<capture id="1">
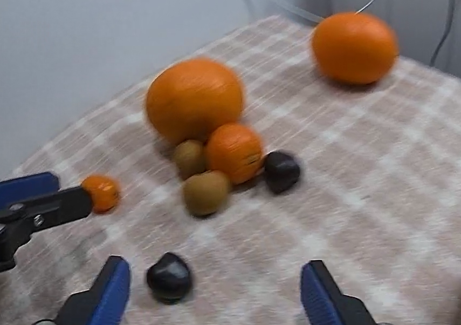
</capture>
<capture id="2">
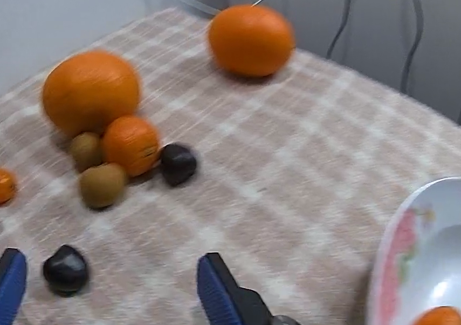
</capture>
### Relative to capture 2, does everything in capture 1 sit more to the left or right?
right

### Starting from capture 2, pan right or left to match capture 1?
left

